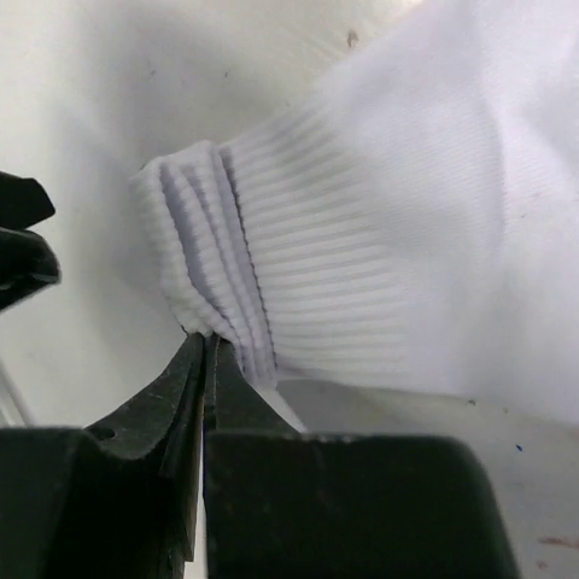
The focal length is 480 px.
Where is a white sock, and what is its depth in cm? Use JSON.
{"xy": [397, 235], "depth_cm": 11.0}
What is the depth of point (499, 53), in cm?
9.1
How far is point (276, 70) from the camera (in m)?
0.127
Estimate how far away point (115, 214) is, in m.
0.194
